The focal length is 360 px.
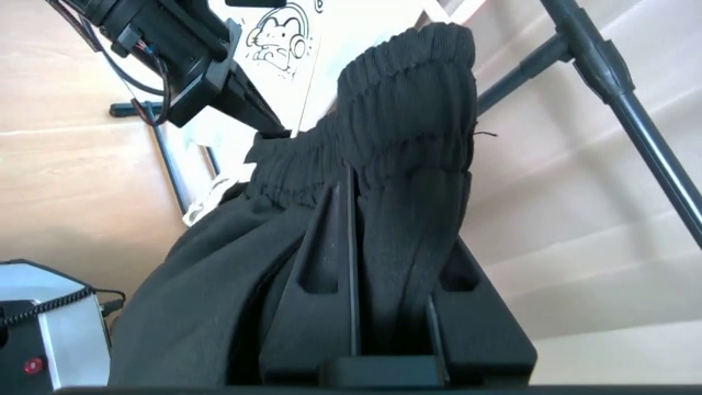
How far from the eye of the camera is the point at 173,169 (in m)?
1.277

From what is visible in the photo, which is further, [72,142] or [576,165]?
[72,142]

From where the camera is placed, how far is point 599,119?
1.760ft

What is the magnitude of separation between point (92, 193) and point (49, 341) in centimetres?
51.8

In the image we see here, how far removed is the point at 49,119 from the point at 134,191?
0.341 meters

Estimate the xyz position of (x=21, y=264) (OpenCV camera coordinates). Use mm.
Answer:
(-750, 157, 791)

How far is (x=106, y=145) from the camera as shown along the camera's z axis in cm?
118.3

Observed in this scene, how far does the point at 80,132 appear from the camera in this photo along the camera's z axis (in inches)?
45.37

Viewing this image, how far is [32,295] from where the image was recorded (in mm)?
770

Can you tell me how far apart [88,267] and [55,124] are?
484mm

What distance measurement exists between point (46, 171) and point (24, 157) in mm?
69

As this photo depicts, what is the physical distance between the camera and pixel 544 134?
0.598 metres

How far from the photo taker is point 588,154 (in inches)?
21.85

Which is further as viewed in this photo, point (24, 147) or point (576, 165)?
point (24, 147)

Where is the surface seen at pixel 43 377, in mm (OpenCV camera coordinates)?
(-646, 383, 730)

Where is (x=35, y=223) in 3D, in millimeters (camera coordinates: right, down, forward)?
(-911, 78, 1005)

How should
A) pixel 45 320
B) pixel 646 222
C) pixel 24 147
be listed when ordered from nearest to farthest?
pixel 646 222 < pixel 45 320 < pixel 24 147

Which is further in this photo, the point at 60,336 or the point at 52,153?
the point at 52,153

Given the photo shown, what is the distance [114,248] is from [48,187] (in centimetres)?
26.4

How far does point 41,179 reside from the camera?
1047mm

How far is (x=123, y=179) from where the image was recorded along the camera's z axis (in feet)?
3.847

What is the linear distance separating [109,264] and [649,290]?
1312 millimetres

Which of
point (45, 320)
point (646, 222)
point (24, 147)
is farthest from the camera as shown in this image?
point (24, 147)
